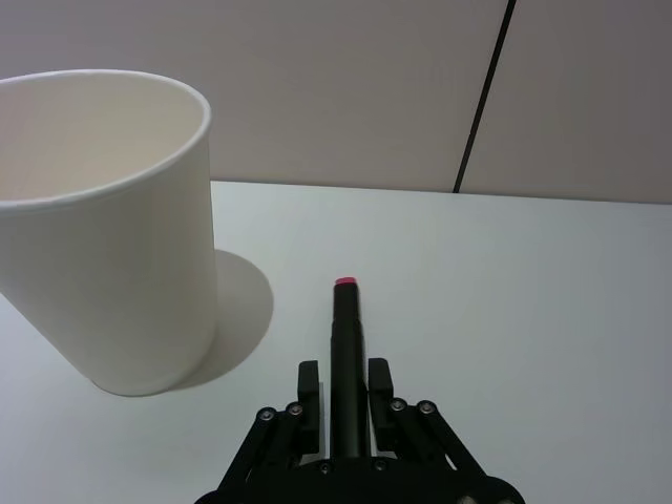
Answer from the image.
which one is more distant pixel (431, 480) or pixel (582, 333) pixel (582, 333)
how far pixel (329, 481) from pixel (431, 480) ~27 mm
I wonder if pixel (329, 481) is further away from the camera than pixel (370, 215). no
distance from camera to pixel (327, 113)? ~268 mm
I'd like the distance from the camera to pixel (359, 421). ~157 mm
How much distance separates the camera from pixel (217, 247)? ~257 mm
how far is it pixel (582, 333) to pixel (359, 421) ~145 mm
